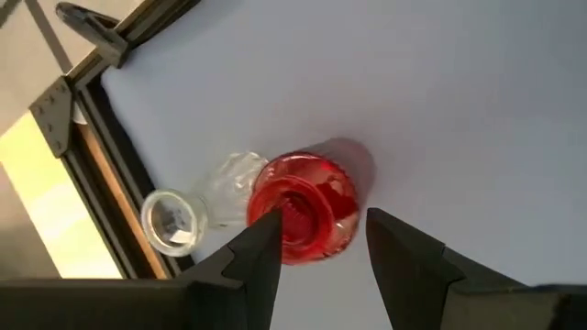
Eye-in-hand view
the red vase @ (303, 210) along-axis offset from the jaw tips ... 16 mm.
sideways move to the red vase @ (303, 210) ... Left by 7 mm.
